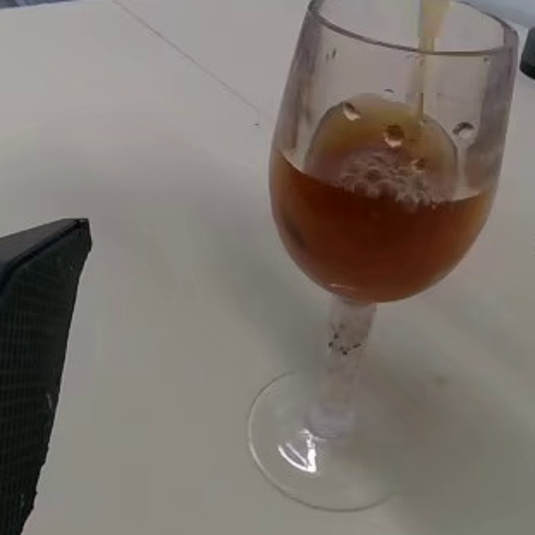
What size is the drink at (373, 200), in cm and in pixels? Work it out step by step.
True span ≈ 5.6 cm
Endpoints: (315, 136), (442, 276)
Apparent span = √((442 - 315)² + (276 - 136)²) = 189 px
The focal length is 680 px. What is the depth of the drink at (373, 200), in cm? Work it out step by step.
Depth = focal length × true span / apparent span = 680 × 5.6 / 189 = 20.1 cm
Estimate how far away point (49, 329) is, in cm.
8.4
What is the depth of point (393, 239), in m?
0.19
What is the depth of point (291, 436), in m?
0.27
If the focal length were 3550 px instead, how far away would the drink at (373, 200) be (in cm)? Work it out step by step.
Depth = focal length × true span / apparent span = 3550 × 5.6 / 189 = 105.2 cm
